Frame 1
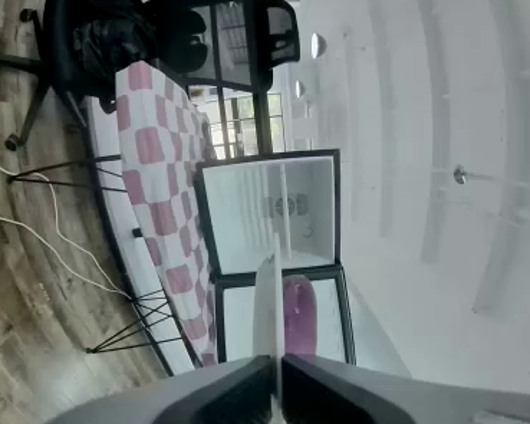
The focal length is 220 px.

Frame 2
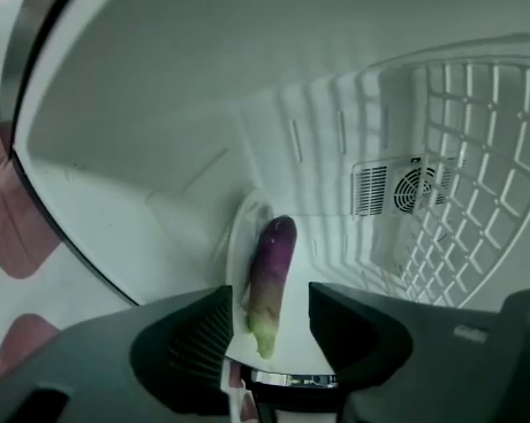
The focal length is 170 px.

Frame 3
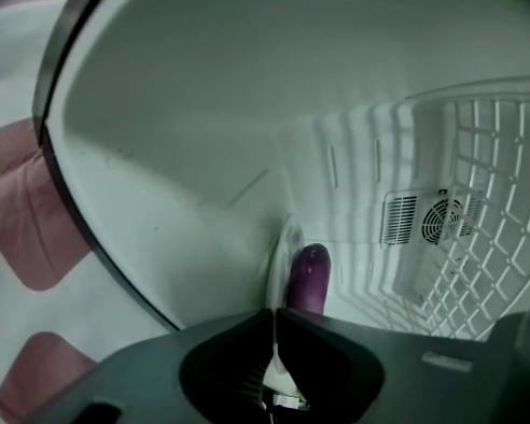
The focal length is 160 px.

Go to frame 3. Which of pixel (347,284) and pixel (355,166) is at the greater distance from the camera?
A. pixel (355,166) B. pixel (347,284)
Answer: B
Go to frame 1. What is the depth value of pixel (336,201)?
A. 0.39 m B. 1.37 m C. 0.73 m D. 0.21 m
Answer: C
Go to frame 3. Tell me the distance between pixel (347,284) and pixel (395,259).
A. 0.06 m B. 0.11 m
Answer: B
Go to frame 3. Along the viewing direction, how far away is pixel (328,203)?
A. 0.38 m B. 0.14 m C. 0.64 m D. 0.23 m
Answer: D
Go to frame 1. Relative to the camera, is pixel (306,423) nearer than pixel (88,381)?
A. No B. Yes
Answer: B
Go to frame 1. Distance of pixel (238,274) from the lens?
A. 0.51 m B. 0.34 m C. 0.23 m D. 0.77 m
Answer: D
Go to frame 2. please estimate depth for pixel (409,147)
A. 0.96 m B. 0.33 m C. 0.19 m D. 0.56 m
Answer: C
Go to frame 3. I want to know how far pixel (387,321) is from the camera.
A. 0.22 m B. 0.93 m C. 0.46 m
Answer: A
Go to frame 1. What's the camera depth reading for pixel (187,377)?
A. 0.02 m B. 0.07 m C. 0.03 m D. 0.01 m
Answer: B
